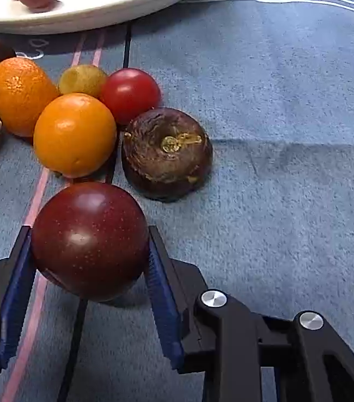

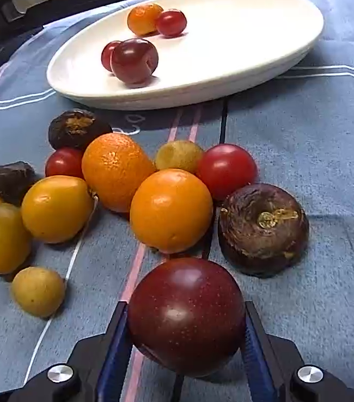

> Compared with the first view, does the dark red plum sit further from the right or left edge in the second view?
Left
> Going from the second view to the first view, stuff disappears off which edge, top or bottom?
Top
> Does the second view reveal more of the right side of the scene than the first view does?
No
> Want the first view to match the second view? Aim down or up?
Up
